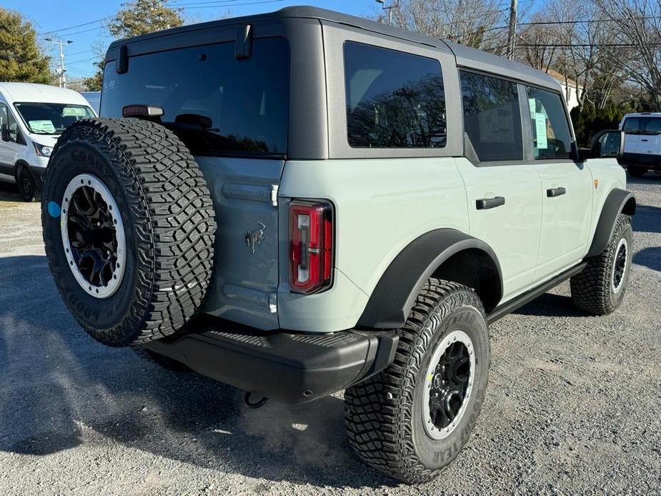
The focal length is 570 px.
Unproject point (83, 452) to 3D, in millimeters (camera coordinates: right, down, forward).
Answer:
(-1227, 1012, 2814)

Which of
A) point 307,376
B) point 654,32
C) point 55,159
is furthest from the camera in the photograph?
point 654,32

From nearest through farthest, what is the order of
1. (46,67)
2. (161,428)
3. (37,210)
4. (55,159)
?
(55,159) < (161,428) < (37,210) < (46,67)

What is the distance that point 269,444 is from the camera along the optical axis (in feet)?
9.47

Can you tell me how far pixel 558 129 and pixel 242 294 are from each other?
9.16 feet

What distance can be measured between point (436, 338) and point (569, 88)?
169 feet

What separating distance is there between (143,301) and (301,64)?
107 cm

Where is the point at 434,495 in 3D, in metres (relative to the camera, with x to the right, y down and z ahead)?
(0.46, 1.09, 2.50)

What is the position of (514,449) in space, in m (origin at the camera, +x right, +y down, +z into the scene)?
(0.92, 1.01, 2.84)

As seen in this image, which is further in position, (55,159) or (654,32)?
(654,32)

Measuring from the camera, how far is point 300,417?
3.14 m

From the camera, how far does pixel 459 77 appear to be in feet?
9.52

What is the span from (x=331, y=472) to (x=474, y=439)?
79cm

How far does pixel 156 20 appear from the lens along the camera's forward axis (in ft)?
113

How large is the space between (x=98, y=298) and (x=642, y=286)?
5.31m

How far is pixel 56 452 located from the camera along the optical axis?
2.81 m

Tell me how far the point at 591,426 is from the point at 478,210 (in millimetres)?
1347

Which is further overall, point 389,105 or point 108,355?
point 108,355

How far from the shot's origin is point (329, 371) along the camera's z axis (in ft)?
6.82

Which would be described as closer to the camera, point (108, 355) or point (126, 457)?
point (126, 457)

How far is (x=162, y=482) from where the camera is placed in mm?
2580

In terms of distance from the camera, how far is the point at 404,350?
234cm

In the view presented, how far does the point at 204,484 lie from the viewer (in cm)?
257
